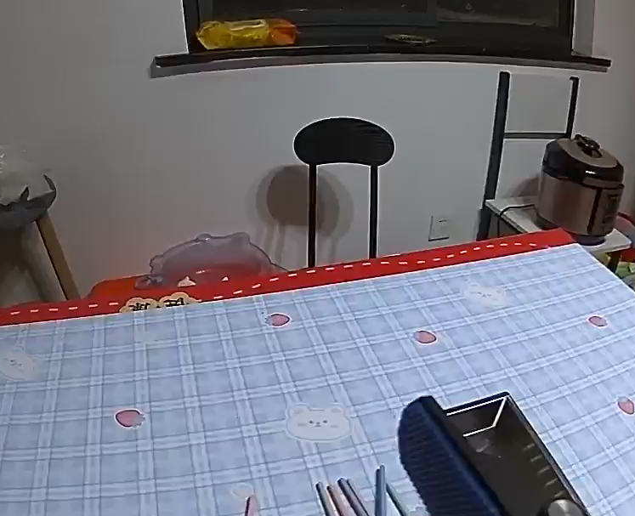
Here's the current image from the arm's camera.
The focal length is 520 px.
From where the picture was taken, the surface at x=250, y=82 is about 1294 millimetres away.
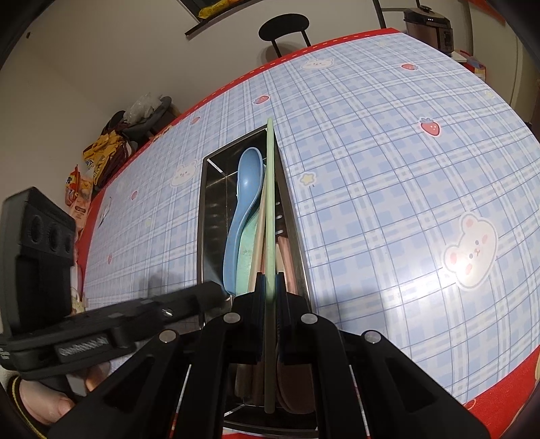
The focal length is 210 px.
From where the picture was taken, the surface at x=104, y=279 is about 354 millimetres away.
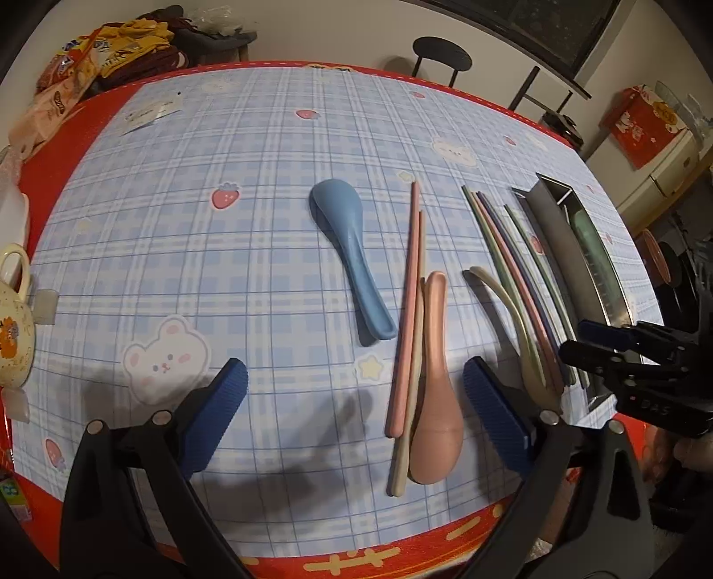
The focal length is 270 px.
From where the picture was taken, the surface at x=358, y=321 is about 182 millimetres away.
